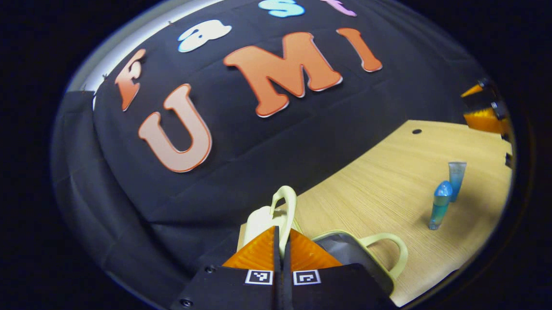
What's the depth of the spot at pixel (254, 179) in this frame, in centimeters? 63.8 cm.
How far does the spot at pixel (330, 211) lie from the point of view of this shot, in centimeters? 52.8 cm.
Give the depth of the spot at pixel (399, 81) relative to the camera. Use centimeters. 56.1 cm.
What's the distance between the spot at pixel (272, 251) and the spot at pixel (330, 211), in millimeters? 513 mm.
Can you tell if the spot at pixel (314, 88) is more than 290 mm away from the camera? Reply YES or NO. YES.
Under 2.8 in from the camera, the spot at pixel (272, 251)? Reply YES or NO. NO.
